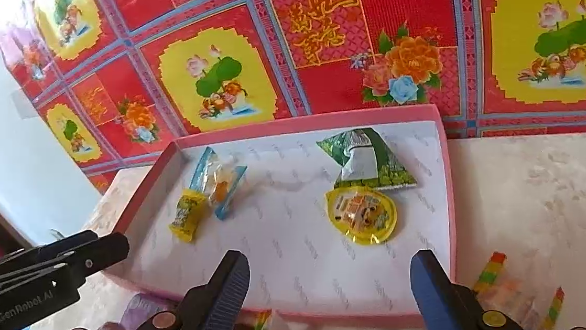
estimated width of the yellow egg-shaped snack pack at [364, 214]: 4.5cm
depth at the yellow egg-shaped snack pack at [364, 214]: 20.5cm
